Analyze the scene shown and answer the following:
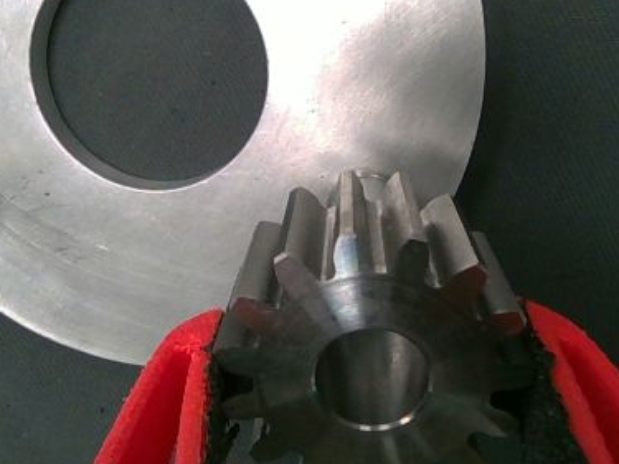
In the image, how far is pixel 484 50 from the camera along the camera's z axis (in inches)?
4.68

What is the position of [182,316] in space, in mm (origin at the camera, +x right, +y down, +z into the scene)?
(-28, 18, 142)

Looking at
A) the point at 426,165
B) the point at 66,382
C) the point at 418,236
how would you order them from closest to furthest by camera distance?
the point at 418,236 < the point at 426,165 < the point at 66,382

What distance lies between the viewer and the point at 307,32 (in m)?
0.12

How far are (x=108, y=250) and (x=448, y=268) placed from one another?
0.08 metres

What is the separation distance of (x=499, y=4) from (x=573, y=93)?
24 mm

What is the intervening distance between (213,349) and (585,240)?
0.09 m

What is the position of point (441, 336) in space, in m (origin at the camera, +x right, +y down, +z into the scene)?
(0.016, 0.013, 0.081)

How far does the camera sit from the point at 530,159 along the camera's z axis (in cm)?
13.2

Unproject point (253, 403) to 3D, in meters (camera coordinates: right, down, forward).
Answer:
(-0.007, 0.022, 0.085)

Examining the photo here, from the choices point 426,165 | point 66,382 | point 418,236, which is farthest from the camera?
point 66,382

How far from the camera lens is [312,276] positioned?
8.1 centimetres

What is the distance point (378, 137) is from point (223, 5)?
0.135 feet

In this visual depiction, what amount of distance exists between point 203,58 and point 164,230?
3.7cm

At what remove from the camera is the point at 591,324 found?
0.14m

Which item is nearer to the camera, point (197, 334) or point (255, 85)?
point (197, 334)

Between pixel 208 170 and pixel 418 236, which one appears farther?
pixel 208 170

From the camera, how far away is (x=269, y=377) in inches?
3.29

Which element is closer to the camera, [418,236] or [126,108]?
[418,236]

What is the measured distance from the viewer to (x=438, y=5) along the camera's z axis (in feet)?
0.38

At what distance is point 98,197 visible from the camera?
13.5 centimetres

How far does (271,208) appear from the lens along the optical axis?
132mm
